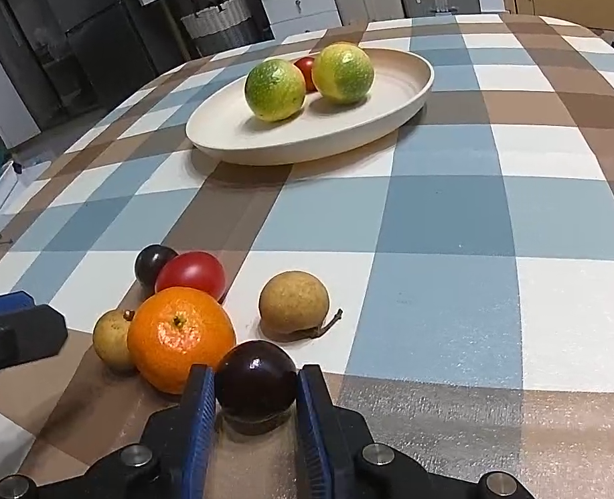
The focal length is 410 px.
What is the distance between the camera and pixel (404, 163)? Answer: The range from the camera to pixel (404, 163) is 23.9 cm.
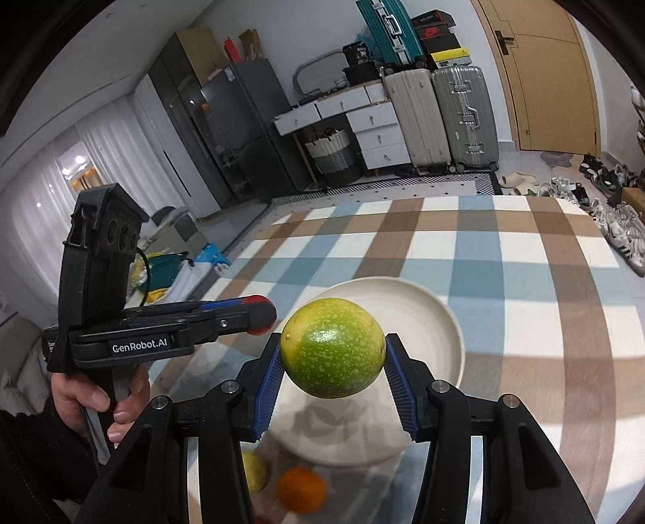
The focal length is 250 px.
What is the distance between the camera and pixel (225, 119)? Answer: The range from the camera to pixel (225, 119) is 177.0 cm.
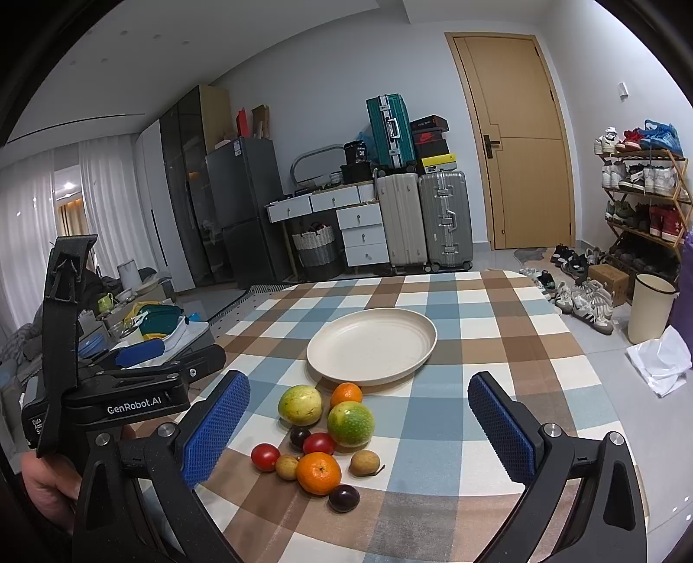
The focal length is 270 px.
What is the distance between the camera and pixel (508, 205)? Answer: The range from the camera to pixel (508, 205) is 199.8 cm.
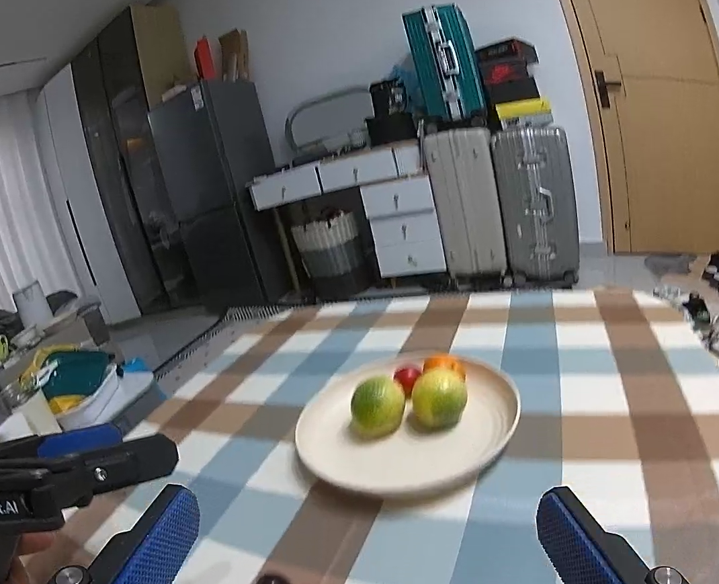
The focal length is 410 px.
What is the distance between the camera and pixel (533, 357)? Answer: The range from the camera to pixel (533, 357) is 42.6 cm.
